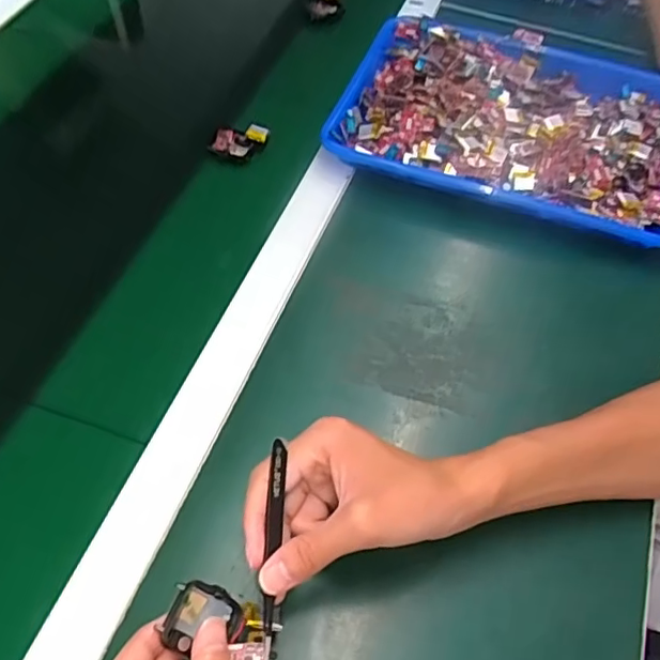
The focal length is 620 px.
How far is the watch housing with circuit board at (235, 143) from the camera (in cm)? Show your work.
Endpoints: (210, 143), (267, 143)
Real size: about 5.4 cm
Apparent size = 267 - 210 = 57 px
Depth = focal length * real size / apparent size = 620 * 5.4 / 57 = 58.7 cm
